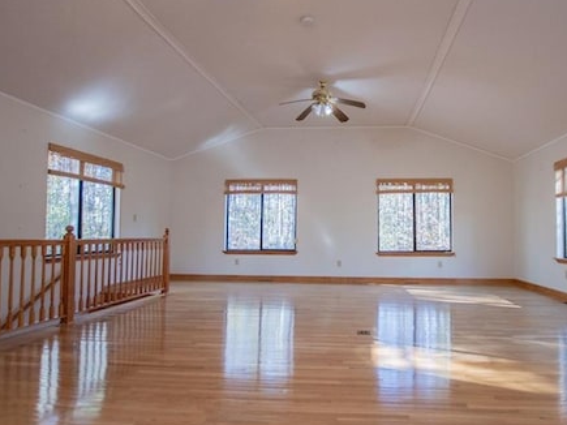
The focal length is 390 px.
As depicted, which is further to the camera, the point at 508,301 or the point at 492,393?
the point at 508,301

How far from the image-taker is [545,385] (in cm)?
233

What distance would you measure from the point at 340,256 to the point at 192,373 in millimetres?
5317

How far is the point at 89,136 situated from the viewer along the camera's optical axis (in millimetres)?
6333

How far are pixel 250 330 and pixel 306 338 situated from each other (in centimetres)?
65

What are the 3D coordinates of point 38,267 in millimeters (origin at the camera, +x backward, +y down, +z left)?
(-5255, 694, 2996)

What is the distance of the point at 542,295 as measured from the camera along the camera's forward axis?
229 inches

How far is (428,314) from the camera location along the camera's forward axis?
4.57 metres

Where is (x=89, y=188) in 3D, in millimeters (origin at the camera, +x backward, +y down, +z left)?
(-6421, -365, 2930)

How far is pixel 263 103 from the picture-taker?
21.8 feet

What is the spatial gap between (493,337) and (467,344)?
1.42ft

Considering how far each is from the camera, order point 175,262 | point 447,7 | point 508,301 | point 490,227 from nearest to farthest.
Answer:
1. point 447,7
2. point 508,301
3. point 490,227
4. point 175,262

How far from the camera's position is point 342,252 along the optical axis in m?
7.82

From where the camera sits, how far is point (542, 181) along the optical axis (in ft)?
19.8

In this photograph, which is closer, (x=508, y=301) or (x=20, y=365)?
(x=20, y=365)

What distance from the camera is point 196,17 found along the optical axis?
13.2ft

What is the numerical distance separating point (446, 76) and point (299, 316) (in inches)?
140

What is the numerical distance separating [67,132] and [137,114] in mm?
952

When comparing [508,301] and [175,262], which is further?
[175,262]

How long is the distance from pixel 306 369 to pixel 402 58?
368 centimetres

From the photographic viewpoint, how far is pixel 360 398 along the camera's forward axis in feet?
7.50

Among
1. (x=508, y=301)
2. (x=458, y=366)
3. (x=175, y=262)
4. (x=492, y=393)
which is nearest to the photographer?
(x=492, y=393)

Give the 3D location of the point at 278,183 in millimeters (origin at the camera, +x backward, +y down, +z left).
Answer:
(-8170, -605, 63)
